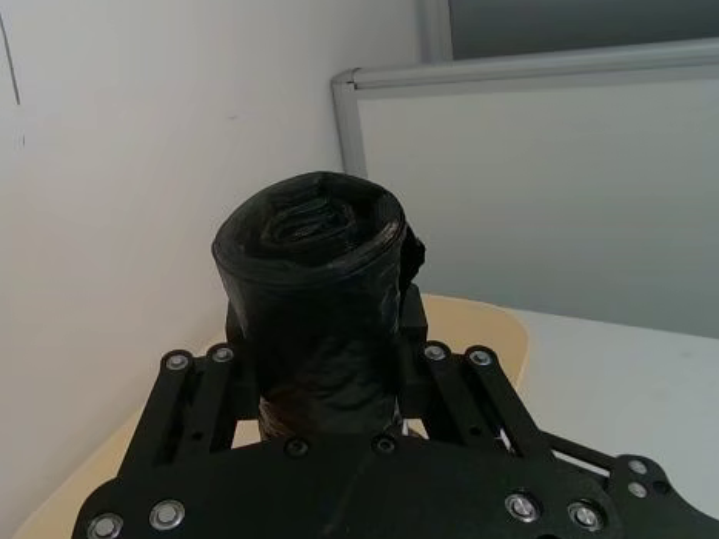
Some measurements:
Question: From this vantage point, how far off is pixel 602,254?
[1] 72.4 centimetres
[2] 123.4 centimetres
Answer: [1] 72.4 centimetres

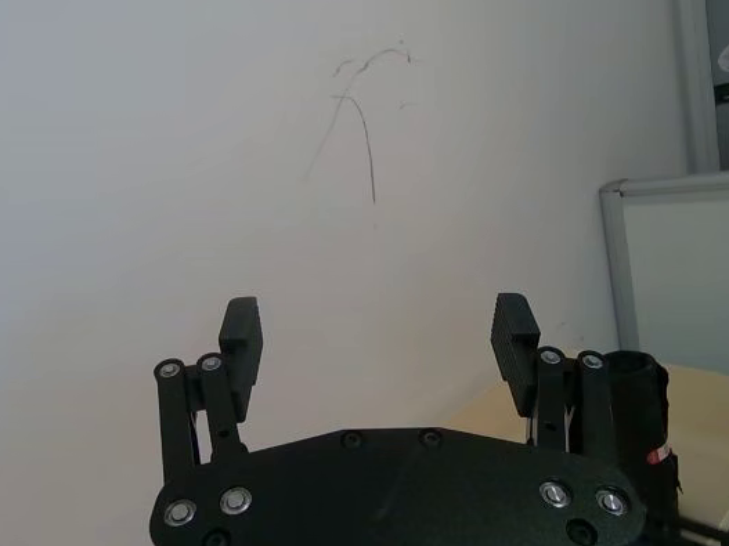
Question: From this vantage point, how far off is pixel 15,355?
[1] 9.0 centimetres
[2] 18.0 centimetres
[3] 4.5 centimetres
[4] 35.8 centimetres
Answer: [4] 35.8 centimetres

